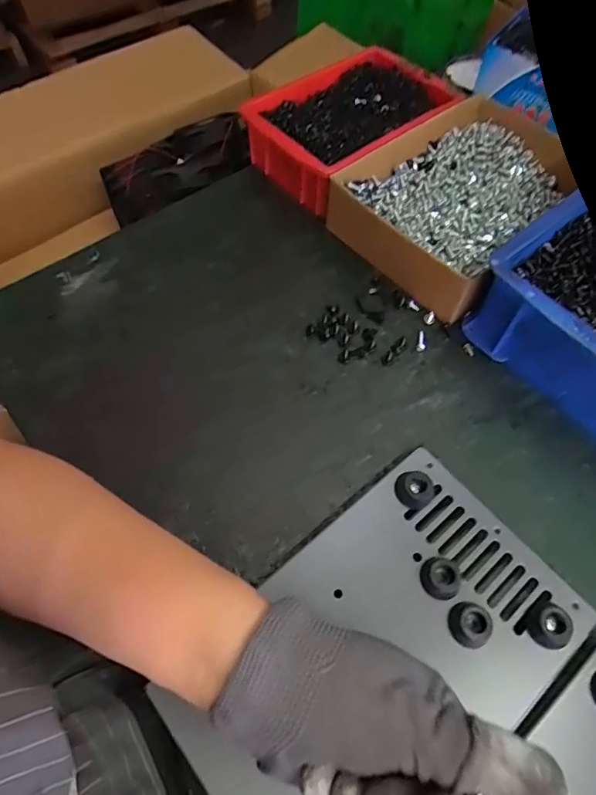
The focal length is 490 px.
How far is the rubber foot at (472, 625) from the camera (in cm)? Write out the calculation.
Edge pixels: (469, 602), (469, 648)
Actual span ≈ 2.7 cm
Span in pixels = 648 - 602 = 46 px
Depth = focal length * actual span / span in pixels = 490 * 2.7 / 46 = 28.8 cm
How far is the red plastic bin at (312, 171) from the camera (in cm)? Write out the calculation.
Edge pixels: (265, 176), (403, 58)
Actual span ≈ 18.8 cm
Span in pixels = sqrt((403 - 265)^2 + (176 - 58)^2) = 182 px
Depth = focal length * actual span / span in pixels = 490 * 18.8 / 182 = 50.6 cm
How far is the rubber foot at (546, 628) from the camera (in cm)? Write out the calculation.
Edge pixels: (525, 625), (573, 625)
Actual span ≈ 2.8 cm
Span in pixels = 573 - 525 = 48 px
Depth = focal length * actual span / span in pixels = 490 * 2.8 / 48 = 28.6 cm
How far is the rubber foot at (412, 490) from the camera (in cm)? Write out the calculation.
Edge pixels: (394, 490), (435, 490)
Actual span ≈ 2.8 cm
Span in pixels = 435 - 394 = 41 px
Depth = focal length * actual span / span in pixels = 490 * 2.8 / 41 = 33.5 cm
